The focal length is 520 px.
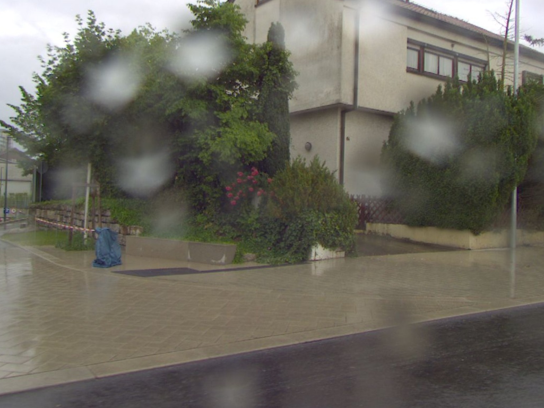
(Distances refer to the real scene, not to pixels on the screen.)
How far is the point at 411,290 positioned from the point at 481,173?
3.48 m

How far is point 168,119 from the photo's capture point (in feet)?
47.3

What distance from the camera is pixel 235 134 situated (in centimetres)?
1137

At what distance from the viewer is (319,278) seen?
11188 mm

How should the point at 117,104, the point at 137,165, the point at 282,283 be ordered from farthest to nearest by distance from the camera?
the point at 137,165
the point at 117,104
the point at 282,283

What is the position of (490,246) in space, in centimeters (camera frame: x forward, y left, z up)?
(1479, -584, -109)

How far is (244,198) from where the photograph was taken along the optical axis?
12851 millimetres

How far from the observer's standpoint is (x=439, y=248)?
14515 mm

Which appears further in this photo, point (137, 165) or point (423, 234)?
point (137, 165)

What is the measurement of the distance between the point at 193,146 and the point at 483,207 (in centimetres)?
760

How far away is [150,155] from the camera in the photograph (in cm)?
1579

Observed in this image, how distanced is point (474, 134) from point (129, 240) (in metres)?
9.00

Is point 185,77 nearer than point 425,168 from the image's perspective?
Yes

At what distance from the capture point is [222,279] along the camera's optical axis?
41.5 ft

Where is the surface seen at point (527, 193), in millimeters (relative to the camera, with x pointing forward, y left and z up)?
(15744, -7227, 298)

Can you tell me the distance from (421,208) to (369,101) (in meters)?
3.76

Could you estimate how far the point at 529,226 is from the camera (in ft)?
52.6

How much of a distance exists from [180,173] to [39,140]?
38.8ft

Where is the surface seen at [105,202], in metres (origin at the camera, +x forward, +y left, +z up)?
(14.16, 4.64, 0.04)

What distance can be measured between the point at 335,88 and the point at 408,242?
472 centimetres

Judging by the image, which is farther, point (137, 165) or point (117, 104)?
point (137, 165)

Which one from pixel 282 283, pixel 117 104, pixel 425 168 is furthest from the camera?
pixel 425 168

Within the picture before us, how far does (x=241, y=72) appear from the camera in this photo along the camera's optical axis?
1311 cm
